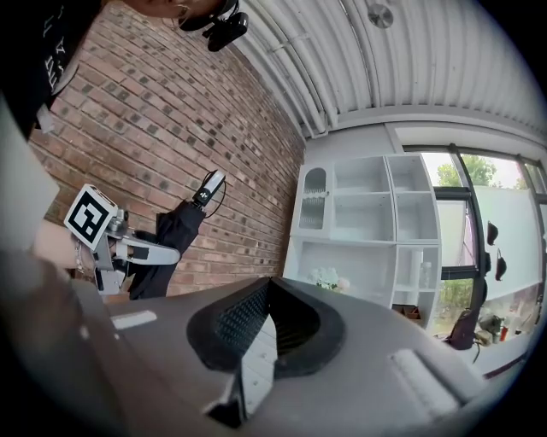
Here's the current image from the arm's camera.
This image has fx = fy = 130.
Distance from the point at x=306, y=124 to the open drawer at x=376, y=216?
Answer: not found
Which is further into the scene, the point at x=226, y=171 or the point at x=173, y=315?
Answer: the point at x=226, y=171
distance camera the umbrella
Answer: 20.4 cm
